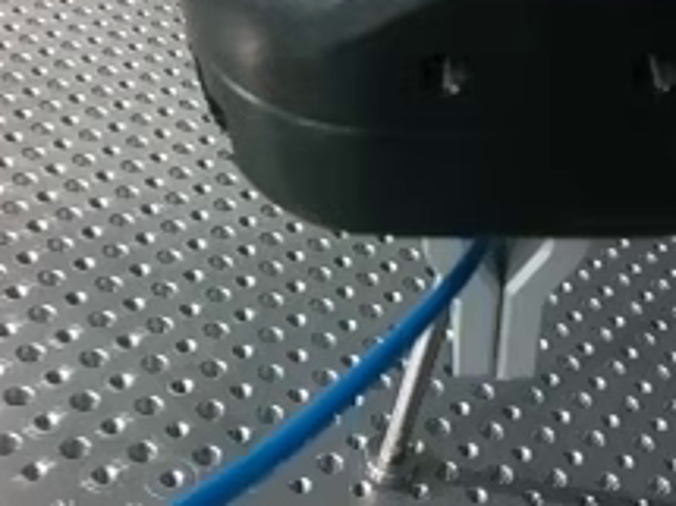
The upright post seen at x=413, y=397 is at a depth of 0.29 m.
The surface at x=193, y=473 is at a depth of 0.30 m.
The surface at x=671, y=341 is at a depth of 0.40 m.
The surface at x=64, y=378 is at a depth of 0.33 m.
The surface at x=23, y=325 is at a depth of 0.34 m.
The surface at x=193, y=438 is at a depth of 0.31 m.
